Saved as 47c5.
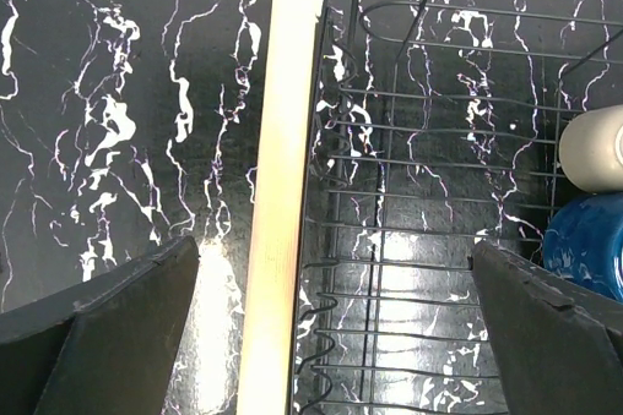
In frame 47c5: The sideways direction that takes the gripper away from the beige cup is left.
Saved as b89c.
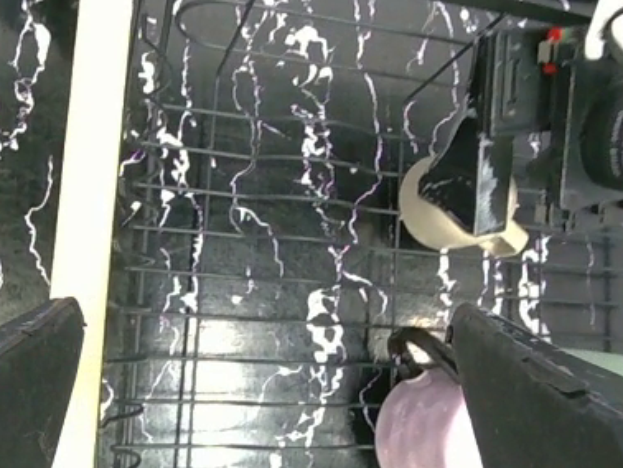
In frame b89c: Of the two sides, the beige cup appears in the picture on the right.
